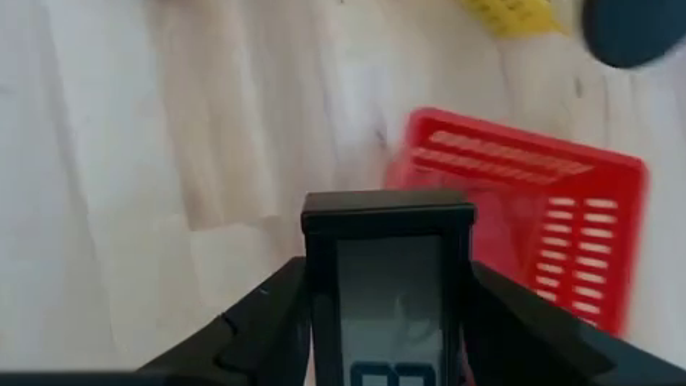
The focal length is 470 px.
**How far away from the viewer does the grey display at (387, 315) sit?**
about 9.5 centimeters

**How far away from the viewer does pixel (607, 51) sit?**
about 16.6 centimeters

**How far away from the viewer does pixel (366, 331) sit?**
about 9.5 centimeters

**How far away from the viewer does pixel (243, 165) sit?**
about 22.9 centimeters

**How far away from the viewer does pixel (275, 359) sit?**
about 6.8 centimeters

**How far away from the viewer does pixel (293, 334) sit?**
about 8.1 centimeters

